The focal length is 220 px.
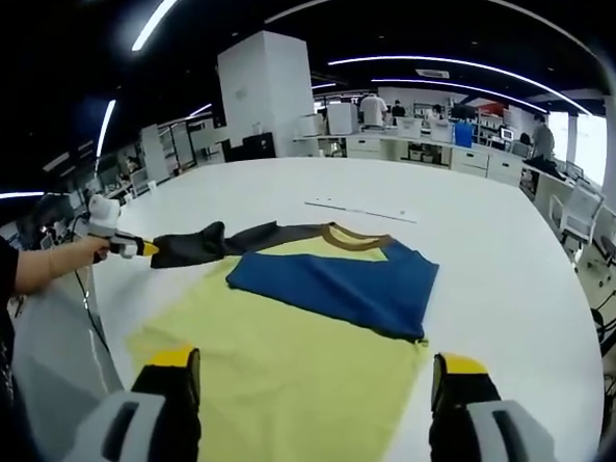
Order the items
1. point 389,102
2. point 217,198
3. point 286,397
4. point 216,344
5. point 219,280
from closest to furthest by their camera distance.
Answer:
point 286,397 < point 216,344 < point 219,280 < point 217,198 < point 389,102

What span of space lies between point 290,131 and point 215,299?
298.2cm

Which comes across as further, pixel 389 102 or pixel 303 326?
pixel 389 102

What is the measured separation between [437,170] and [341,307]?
843 millimetres

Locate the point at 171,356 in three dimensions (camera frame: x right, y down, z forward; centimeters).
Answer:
(-6.6, 5.8, 7.7)

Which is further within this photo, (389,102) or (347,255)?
(389,102)

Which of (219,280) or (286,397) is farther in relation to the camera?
(219,280)

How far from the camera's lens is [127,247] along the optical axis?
1.068 ft

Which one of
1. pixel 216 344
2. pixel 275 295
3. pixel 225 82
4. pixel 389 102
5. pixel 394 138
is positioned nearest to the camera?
pixel 216 344

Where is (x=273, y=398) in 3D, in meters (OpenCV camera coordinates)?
(-0.035, 0.162, 0.167)

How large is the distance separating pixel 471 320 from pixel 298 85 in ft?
11.553

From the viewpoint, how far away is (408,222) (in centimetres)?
44.2

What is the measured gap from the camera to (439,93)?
4377 mm

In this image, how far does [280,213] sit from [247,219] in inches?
3.46

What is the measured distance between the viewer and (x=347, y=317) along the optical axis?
0.811ft

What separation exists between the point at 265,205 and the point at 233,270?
1.007ft

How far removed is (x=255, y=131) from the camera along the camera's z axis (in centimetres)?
276.0

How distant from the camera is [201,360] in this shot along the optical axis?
208 mm

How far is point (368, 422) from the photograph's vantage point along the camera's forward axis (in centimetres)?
13.4

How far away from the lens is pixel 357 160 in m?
1.043

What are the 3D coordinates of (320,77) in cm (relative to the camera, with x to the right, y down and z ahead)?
(31.4, -431.4, 500.6)

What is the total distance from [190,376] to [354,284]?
25.2 centimetres

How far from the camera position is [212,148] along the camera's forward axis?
5708 millimetres
